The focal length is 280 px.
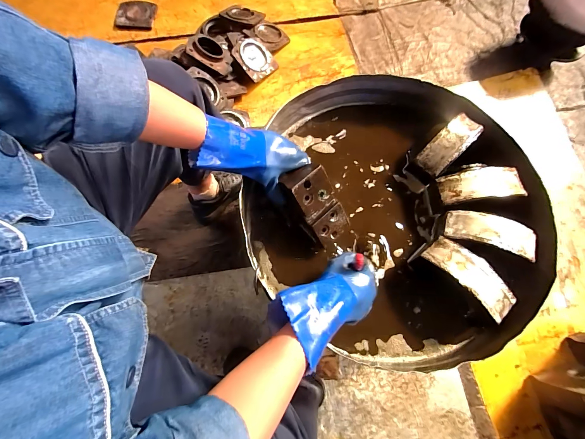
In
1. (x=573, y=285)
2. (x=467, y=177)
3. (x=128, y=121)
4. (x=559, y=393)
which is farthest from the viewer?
(x=573, y=285)

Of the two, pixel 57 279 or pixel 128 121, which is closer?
pixel 57 279

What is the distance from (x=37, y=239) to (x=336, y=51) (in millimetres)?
1316

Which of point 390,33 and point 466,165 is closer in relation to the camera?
point 466,165

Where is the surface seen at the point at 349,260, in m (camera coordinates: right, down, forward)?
(0.101, 0.072, 0.489)

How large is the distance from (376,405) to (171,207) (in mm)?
852

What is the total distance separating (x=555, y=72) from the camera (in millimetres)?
1217

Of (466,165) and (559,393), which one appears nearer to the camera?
(466,165)

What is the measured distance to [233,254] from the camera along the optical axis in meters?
0.86

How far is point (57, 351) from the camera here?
0.19 meters

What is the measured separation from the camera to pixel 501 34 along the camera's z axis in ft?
4.08

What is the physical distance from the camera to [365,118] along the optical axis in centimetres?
66.5

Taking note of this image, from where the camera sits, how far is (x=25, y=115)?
230 mm

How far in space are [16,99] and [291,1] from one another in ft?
4.83

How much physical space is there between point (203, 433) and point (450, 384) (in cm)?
77.5

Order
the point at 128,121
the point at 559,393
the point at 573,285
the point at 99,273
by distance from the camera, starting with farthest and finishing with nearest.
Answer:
the point at 573,285 → the point at 559,393 → the point at 128,121 → the point at 99,273

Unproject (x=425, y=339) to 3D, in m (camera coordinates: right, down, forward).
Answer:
(0.254, 0.229, 0.526)

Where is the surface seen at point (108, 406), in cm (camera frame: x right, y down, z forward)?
(-13.3, 13.4, 19.9)

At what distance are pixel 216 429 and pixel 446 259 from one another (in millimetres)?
438

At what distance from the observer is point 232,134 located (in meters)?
0.43

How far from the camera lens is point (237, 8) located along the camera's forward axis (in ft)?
4.13

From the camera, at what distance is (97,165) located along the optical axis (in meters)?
0.44

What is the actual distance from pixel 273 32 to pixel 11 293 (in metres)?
1.35
